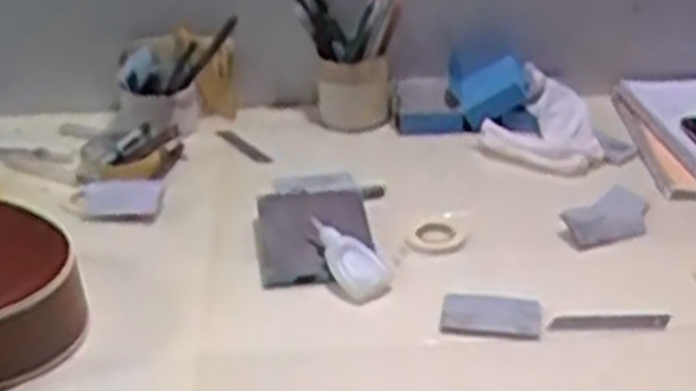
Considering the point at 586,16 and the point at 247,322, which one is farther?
the point at 586,16

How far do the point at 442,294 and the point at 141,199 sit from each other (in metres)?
0.290

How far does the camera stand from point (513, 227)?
3.008ft

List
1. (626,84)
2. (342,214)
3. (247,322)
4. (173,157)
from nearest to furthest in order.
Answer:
(247,322) → (342,214) → (173,157) → (626,84)

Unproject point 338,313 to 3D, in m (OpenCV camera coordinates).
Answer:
(-0.007, 0.094, 0.833)

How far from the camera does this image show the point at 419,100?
1.081 meters

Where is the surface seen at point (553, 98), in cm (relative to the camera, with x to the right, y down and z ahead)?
(21.3, -10.0, 107.4)

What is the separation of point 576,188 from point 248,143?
1.062 ft

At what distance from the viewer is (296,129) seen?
41.85 inches

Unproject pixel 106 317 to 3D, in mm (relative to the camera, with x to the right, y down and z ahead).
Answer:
(-189, 96, 825)

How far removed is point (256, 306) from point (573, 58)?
1.661 ft

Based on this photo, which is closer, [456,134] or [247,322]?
[247,322]

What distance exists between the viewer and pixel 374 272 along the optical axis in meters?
0.862

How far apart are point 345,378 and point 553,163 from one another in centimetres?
35.7

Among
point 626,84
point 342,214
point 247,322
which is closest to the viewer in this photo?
point 247,322

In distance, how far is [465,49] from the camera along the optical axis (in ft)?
3.610

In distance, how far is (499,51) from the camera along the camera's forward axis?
1.111 m

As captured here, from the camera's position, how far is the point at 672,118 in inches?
42.59

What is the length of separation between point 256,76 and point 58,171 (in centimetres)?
22.4

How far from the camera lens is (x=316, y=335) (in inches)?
32.24

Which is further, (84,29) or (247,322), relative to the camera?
(84,29)

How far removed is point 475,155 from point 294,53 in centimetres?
21.3

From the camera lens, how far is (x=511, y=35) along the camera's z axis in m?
1.126
